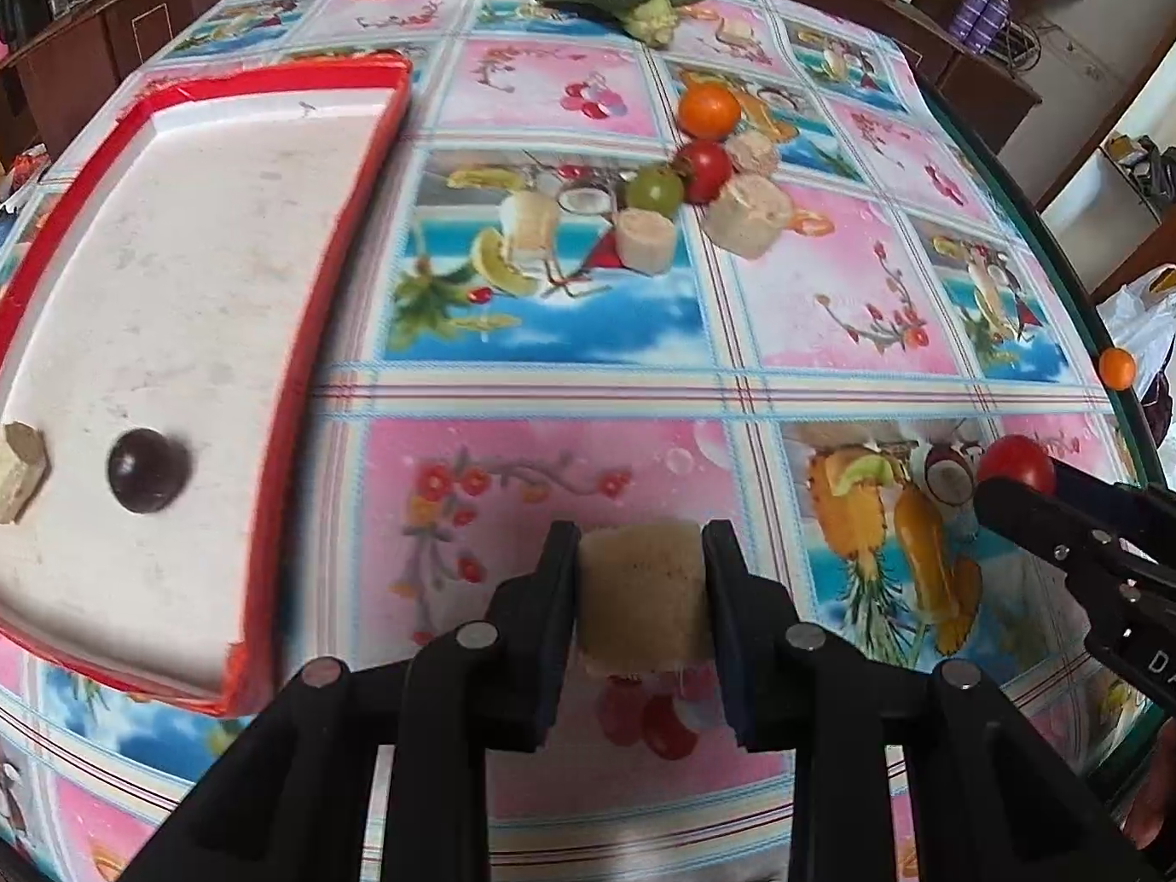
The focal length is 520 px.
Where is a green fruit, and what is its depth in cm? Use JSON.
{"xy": [657, 188], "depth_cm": 20.9}
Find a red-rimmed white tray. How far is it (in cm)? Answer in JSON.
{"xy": [250, 188], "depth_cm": 18.5}
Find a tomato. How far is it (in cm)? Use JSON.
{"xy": [1017, 458], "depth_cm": 14.5}
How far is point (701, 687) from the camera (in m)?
0.14
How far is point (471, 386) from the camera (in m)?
0.17
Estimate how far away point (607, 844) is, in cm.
10.7
